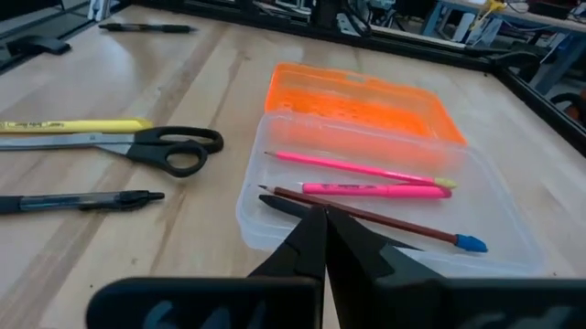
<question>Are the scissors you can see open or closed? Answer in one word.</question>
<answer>Closed</answer>
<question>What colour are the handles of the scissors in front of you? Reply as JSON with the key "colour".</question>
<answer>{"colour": "black"}</answer>
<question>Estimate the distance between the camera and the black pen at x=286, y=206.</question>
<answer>0.232 m</answer>
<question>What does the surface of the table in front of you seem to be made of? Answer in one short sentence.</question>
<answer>It seems to be made of wood.</answer>
